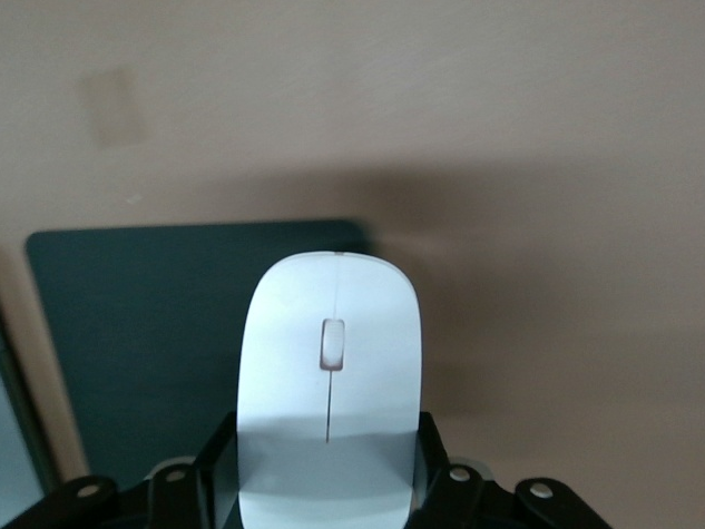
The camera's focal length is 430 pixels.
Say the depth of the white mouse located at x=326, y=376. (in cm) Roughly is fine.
About 14 centimeters.

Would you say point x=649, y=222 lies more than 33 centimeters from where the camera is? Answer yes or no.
No.

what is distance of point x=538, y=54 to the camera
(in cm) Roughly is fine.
I'd say 16 centimeters.

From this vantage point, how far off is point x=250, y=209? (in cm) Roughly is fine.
The camera is 19 centimeters from point x=250, y=209.

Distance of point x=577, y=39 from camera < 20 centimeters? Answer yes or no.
Yes.

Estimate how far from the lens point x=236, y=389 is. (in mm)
Roughly 213 millimeters.

